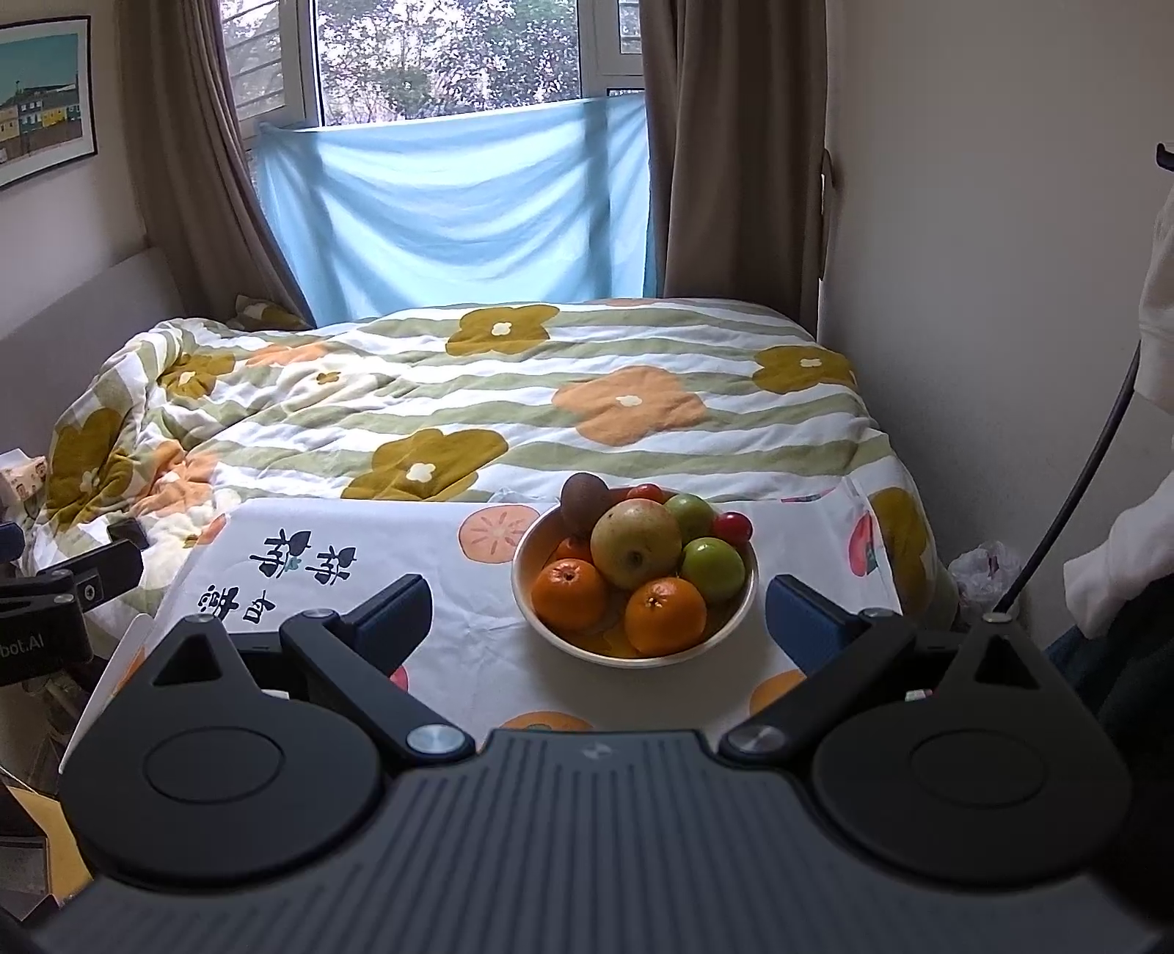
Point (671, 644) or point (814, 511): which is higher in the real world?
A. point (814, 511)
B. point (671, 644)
B.
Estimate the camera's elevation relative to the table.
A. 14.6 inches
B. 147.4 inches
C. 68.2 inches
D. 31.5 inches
A.
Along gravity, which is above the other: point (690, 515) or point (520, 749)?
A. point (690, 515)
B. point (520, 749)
B.
